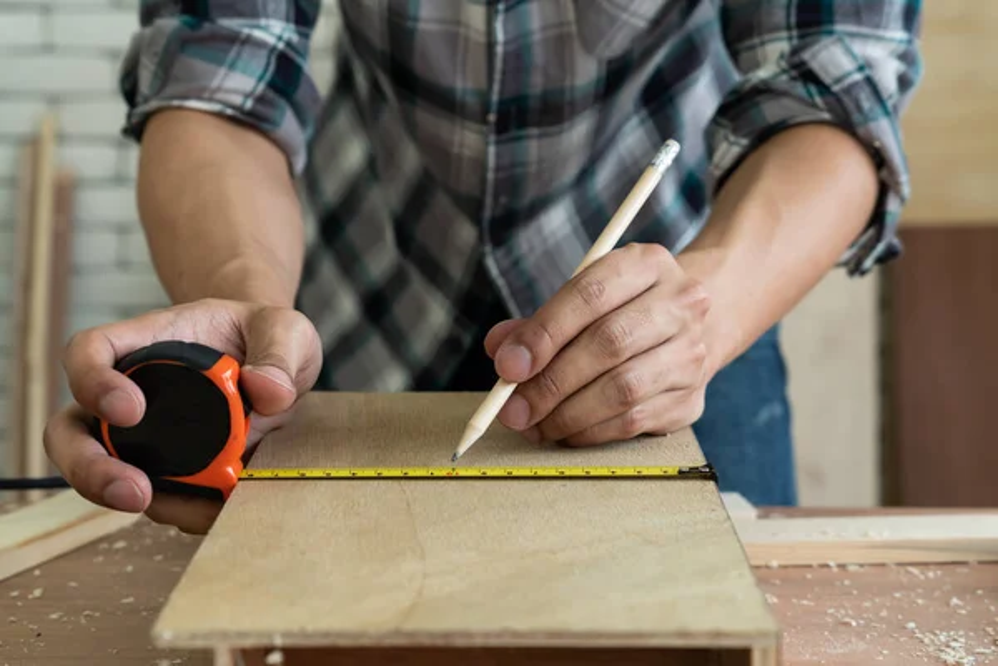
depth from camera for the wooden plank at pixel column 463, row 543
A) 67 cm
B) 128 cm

A) 67 cm

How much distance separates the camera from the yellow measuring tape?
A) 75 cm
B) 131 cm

A) 75 cm

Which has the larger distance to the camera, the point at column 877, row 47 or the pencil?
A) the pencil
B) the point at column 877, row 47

B) the point at column 877, row 47

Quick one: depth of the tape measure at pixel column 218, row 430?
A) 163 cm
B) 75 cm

B) 75 cm

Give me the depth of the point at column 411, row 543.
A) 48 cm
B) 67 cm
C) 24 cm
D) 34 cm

B) 67 cm

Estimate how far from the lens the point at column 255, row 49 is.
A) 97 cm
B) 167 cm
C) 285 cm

A) 97 cm

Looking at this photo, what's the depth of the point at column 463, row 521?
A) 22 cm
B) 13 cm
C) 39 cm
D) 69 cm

D) 69 cm

